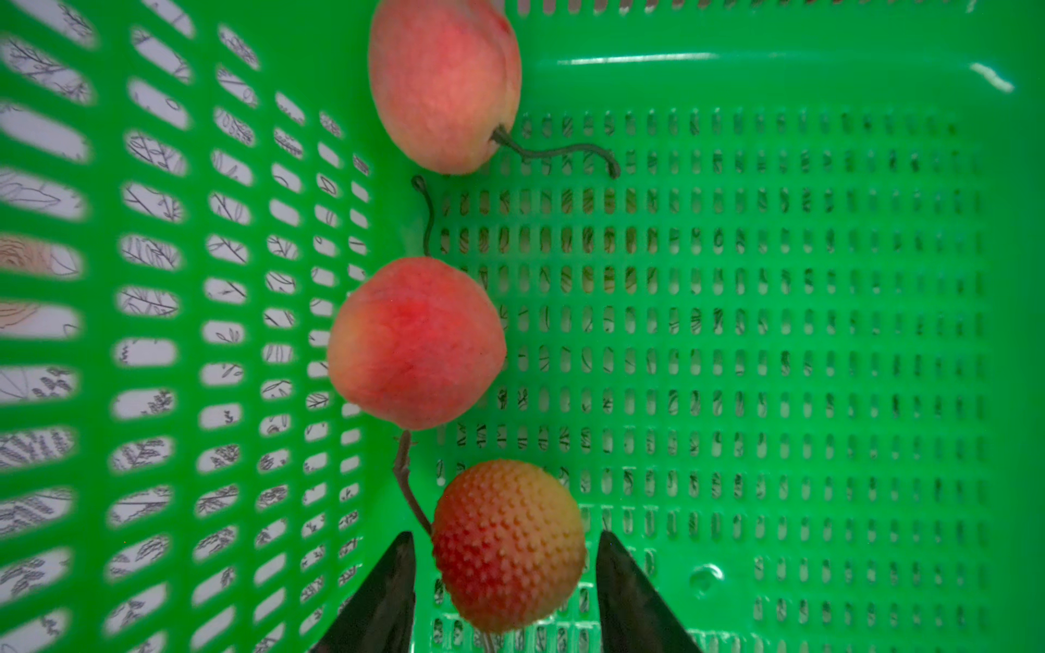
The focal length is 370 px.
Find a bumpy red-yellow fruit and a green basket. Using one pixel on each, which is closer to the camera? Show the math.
Bumpy red-yellow fruit: at (509, 543), depth: about 8.5 cm
Green basket: at (792, 339), depth: about 11.1 cm
Compare the depths: 8.5 < 11.1
Closer to the camera: bumpy red-yellow fruit
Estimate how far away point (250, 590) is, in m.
0.078
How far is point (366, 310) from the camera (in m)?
0.078
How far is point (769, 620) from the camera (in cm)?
11.1
